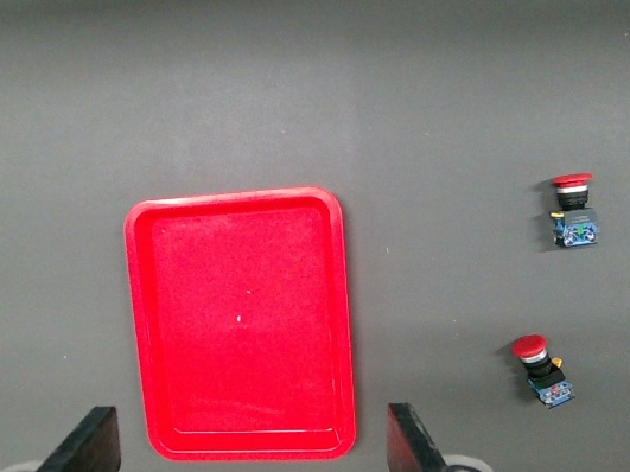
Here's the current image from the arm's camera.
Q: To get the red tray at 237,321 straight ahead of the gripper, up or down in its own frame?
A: Down.
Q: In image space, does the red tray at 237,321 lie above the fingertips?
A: Yes.
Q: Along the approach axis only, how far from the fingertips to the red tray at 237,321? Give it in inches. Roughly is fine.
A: 16 in.
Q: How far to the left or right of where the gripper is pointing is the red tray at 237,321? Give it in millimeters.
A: Left 48 mm.
